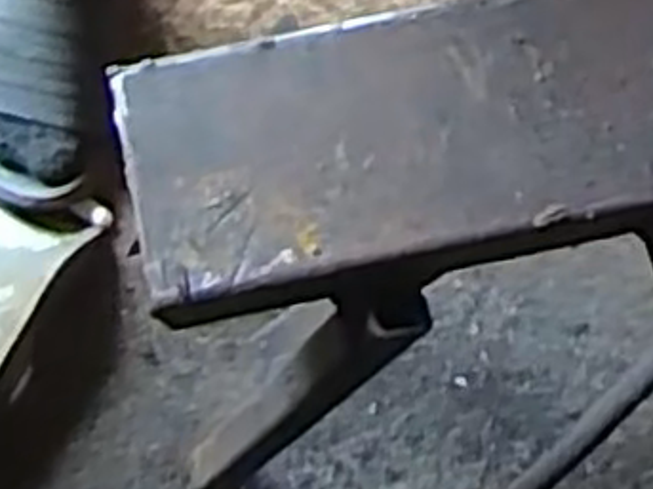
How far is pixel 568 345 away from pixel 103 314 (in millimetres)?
272

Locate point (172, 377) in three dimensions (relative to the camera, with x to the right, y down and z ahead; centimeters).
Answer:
(-8.9, 7.7, 78.6)

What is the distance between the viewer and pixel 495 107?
1.666ft

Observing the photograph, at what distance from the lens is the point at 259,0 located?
2.711 ft

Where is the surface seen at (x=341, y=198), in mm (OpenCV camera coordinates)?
(6, -17, 502)

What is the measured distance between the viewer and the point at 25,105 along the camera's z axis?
2.545 feet

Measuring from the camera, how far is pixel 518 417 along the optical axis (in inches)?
30.47

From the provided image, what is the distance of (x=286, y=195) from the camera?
506 millimetres

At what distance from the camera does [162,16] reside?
0.828 meters

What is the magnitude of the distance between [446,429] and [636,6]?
335 mm

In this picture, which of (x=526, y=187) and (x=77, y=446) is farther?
(x=77, y=446)

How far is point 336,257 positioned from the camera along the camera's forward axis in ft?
1.643

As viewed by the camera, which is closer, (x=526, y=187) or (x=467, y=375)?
(x=526, y=187)

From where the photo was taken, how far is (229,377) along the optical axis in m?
0.786

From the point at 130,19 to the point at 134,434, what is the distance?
248 millimetres

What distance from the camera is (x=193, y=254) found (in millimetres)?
503

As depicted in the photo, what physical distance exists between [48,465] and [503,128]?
0.395 metres

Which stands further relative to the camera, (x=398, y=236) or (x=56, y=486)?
(x=56, y=486)

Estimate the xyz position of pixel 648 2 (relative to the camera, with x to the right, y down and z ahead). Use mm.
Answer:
(124, -93, 512)

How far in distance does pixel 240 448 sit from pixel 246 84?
0.776 feet

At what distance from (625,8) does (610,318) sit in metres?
0.305
